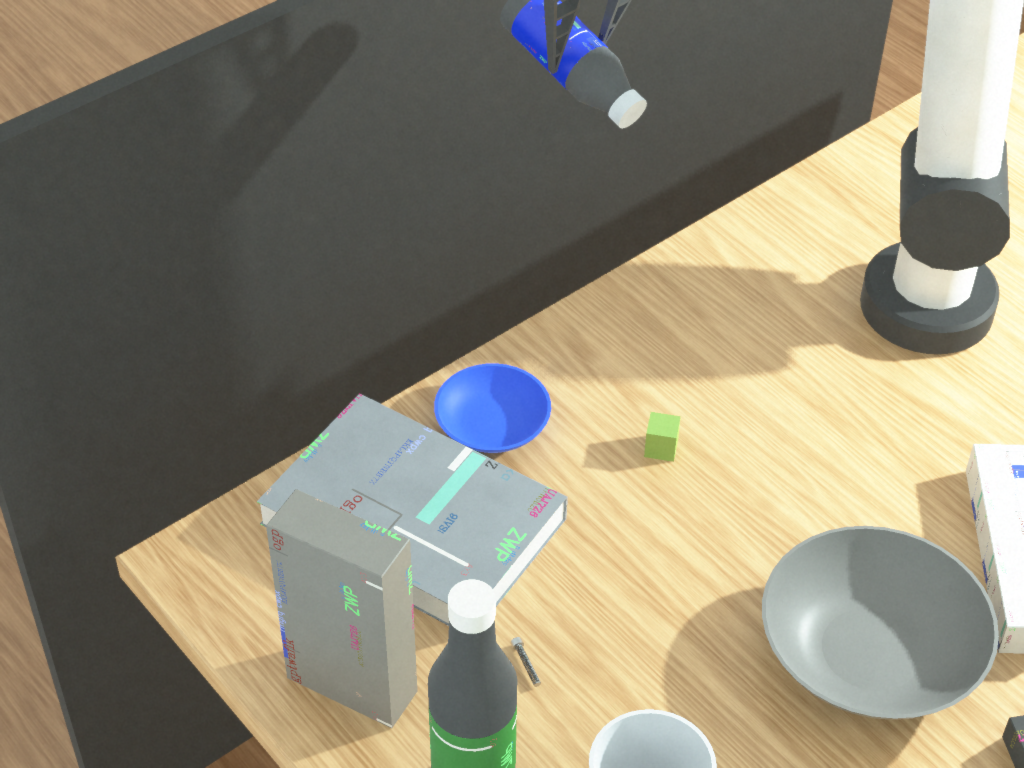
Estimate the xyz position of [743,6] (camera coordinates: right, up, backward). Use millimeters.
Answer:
(244, 399, -1984)

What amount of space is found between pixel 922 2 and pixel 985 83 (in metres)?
1.823

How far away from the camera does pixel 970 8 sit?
4.650ft

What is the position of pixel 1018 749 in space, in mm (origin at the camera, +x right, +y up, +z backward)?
(367, -265, -1361)

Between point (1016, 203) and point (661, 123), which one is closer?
point (1016, 203)

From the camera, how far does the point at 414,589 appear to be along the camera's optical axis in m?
1.451

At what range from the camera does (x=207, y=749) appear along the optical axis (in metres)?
2.159

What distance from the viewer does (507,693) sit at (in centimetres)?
124.1

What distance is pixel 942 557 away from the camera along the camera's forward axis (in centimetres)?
145.2

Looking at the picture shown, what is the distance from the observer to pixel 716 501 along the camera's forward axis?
1.541m

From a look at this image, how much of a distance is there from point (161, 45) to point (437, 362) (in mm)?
1328

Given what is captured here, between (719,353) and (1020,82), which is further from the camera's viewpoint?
(1020,82)

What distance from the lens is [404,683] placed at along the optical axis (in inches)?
54.24

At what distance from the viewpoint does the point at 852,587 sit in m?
1.471

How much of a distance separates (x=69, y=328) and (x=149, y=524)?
0.978 ft

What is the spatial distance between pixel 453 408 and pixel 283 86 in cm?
31.2
